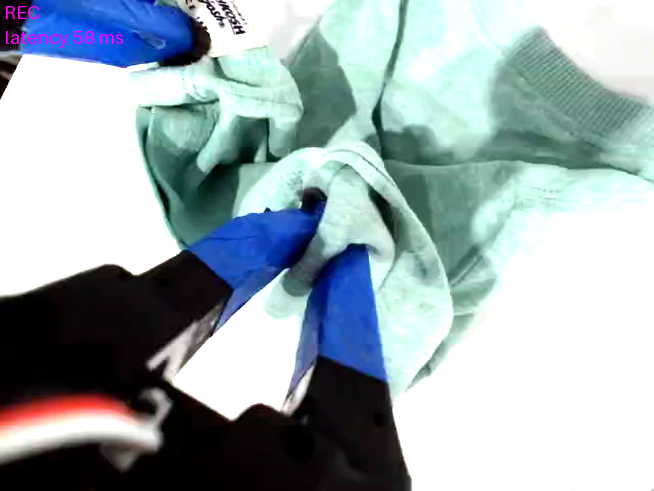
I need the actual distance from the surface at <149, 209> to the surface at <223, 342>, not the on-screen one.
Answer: My estimate is 100 mm.
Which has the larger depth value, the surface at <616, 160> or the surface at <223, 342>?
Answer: The surface at <223, 342> sits farther back.
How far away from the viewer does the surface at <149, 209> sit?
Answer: Somewhere near 325 mm.
